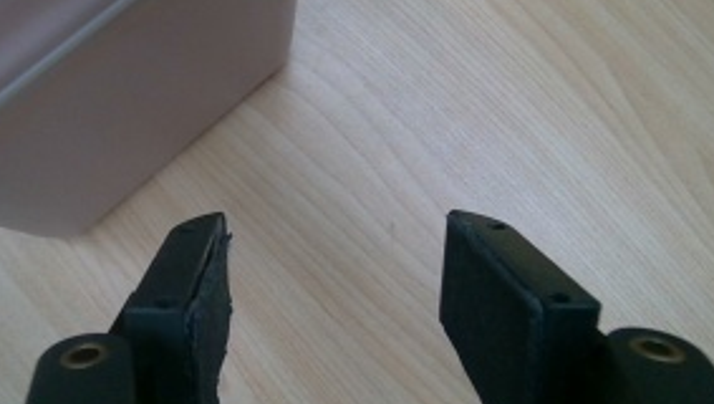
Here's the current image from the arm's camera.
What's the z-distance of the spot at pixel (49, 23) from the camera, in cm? 10.8cm
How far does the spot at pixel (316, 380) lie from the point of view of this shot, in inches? 9.3in
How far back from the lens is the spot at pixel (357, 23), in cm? 26.7cm
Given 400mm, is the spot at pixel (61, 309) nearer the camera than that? Yes
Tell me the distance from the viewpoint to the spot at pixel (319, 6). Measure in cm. 26.6cm
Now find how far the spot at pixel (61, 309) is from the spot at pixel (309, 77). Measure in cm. 15.2cm
